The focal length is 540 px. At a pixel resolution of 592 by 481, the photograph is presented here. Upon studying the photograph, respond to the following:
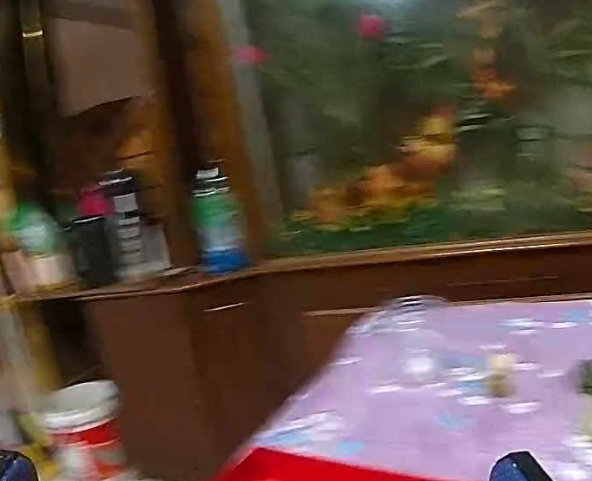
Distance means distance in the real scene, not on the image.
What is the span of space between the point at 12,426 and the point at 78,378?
0.43 m

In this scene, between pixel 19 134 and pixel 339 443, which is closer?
pixel 339 443

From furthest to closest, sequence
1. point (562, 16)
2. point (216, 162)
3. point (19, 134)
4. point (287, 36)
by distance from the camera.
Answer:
1. point (19, 134)
2. point (216, 162)
3. point (287, 36)
4. point (562, 16)

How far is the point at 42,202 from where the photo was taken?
6.725ft

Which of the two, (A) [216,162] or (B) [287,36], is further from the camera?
(A) [216,162]

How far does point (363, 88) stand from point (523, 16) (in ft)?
1.68

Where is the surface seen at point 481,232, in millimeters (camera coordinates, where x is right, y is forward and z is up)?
(515, 1427, 30)

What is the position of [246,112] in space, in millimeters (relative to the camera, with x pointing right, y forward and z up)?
(-148, 1615, 397)

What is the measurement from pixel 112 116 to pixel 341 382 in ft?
5.88

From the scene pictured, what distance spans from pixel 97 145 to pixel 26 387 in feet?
3.44

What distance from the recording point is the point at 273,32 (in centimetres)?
155.6

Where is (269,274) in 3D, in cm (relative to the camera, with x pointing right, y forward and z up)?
(-8.0, 161.5, -10.4)

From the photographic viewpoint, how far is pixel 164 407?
1671 millimetres

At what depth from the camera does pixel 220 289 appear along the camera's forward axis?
159.9cm

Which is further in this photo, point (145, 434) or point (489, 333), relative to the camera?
point (145, 434)

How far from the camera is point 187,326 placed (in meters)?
1.56

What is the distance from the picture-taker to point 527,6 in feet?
4.15

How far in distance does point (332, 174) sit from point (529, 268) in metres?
0.63

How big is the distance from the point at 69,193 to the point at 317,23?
1.31 m

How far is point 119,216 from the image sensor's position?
1897 millimetres

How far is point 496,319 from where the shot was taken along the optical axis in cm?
74.0

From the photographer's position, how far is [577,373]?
51.0cm

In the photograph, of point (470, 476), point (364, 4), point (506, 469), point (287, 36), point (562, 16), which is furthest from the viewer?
point (287, 36)
